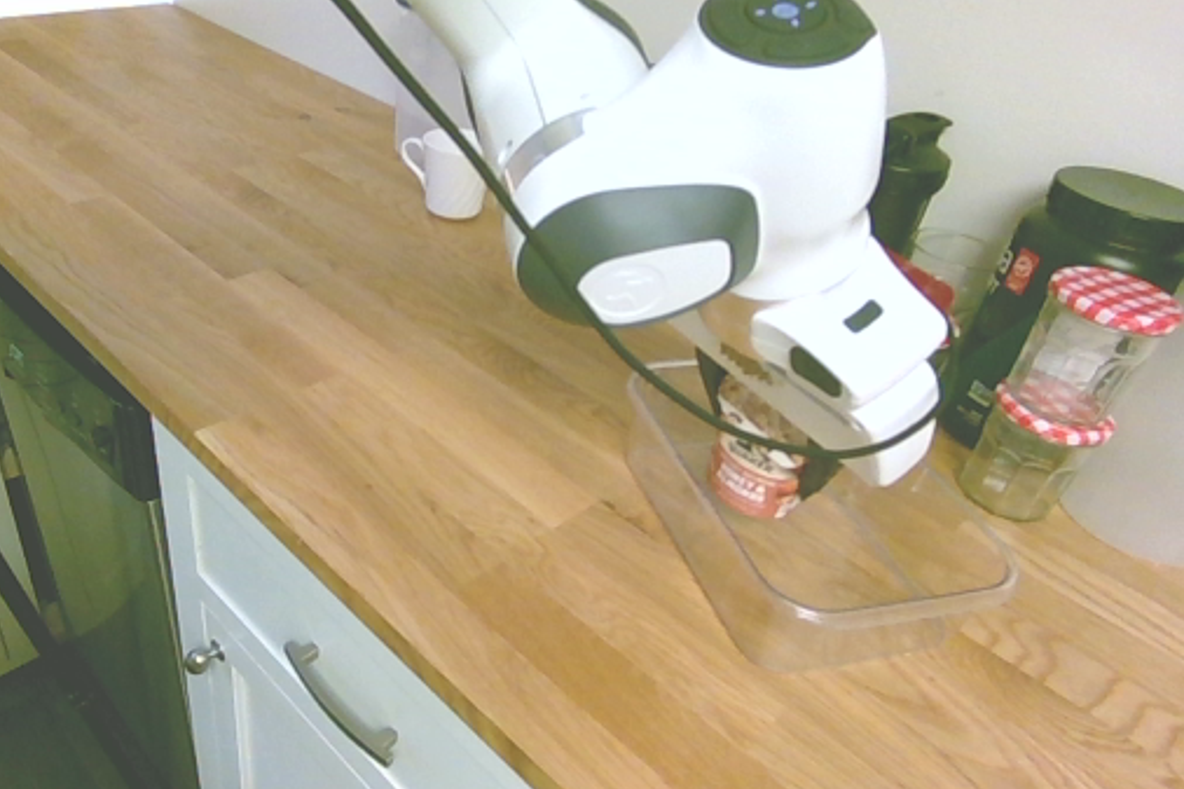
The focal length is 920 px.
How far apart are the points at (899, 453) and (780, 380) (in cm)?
7.7
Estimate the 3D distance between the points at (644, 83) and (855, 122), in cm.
8.7
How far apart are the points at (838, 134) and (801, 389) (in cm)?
17.5
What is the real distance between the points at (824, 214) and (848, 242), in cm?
3.7
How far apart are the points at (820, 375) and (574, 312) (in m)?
0.13
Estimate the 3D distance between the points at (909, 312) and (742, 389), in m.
0.19
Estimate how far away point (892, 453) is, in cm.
47.8
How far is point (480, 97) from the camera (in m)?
0.47
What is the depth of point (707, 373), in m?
0.62
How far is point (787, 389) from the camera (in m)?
0.53
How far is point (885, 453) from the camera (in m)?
0.47
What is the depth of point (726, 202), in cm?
38.6
